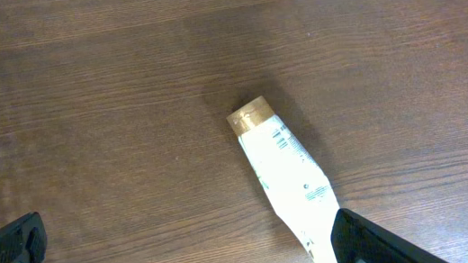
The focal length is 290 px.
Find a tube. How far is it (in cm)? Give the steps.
Position in the image: (292, 178)
Opposite edges: (273, 207), (323, 174)
Span in the image = √((323 - 273)² + (207 - 174)²) = 60 px
Actual span ≈ 6.5 cm
Depth = focal length × actual span / span in the image = 290 × 6.5 / 60 = 31.4 cm
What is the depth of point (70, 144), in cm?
34.6
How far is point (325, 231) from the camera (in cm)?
30.6
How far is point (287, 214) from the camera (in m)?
0.314
